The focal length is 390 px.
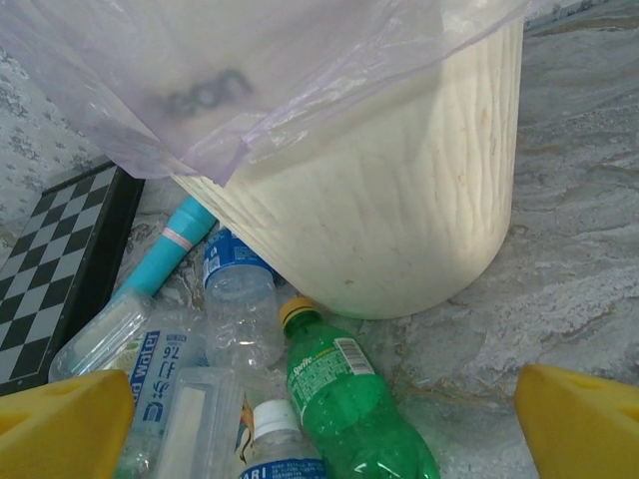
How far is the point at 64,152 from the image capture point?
0.630 m

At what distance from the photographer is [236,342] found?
29.0 centimetres

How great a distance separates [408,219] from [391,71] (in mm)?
96

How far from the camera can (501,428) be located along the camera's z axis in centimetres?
24.1

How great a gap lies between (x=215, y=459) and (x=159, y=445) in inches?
1.93

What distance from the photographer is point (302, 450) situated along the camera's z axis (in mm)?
237

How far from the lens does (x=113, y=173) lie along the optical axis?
0.573 m

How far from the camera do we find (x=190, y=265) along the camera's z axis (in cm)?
44.7

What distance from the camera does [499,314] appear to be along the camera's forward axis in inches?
11.08

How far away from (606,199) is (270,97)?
0.955 feet

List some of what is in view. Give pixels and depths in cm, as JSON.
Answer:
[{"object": "green bottle", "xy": [349, 399], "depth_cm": 23.2}, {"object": "bin wall", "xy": [399, 200], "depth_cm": 19.9}, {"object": "teal wand", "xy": [170, 249], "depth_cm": 43.1}, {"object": "checkerboard", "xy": [50, 259], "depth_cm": 49.9}, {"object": "blue-labelled bottle", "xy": [235, 289], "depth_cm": 31.9}]

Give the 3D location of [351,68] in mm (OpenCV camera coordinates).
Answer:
(10, -57, 130)

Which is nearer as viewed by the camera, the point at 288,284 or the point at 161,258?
the point at 288,284

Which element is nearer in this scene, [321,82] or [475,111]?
[321,82]

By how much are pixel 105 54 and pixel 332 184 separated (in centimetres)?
10.0

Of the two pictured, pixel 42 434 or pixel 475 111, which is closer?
pixel 42 434

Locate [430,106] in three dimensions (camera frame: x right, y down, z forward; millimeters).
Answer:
(46, -56, 161)

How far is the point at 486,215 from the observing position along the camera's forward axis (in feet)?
0.822
